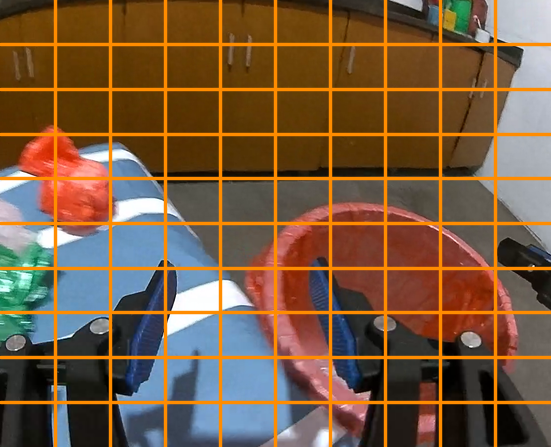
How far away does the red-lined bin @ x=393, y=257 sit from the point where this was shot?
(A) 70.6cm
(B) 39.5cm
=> B
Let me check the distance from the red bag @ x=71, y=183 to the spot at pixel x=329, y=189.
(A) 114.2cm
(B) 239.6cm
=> A
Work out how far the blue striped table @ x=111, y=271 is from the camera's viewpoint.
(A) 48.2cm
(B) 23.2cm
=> B
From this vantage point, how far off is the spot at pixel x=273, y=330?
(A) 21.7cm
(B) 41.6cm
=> A
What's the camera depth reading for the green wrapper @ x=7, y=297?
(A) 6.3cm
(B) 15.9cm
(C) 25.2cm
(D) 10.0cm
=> B
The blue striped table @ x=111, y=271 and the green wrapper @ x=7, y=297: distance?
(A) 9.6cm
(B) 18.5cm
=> A
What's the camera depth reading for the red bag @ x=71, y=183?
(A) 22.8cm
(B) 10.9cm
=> A
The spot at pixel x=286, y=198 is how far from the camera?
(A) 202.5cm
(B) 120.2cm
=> B
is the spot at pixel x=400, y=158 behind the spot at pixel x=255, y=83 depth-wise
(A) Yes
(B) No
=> A
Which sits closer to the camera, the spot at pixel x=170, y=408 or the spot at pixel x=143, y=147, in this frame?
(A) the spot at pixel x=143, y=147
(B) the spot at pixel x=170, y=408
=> B
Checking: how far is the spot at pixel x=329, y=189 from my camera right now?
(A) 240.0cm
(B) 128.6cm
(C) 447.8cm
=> B
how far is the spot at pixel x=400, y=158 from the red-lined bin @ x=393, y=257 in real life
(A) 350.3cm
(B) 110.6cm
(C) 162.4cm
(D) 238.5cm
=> B
